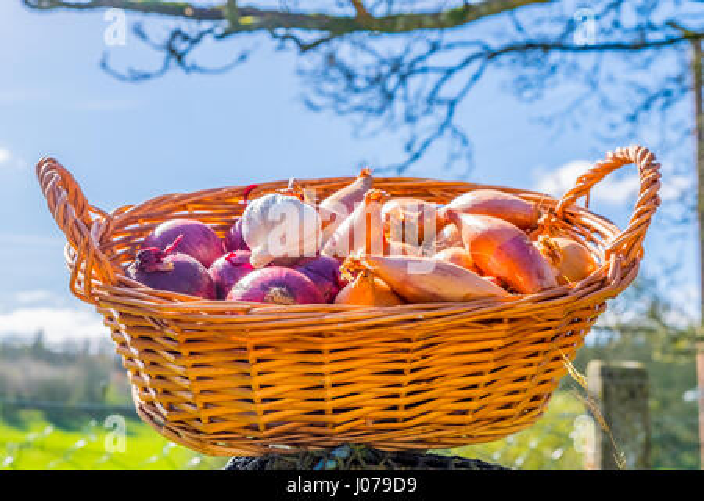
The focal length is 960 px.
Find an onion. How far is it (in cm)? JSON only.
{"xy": [429, 279], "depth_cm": 69.7}
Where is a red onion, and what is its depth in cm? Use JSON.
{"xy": [276, 287], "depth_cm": 71.0}
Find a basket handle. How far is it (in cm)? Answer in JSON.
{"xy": [75, 226], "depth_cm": 70.5}
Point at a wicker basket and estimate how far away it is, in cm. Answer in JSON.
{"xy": [343, 343], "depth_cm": 65.8}
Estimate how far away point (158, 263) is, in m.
0.751
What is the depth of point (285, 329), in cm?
64.2
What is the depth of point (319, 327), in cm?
64.0
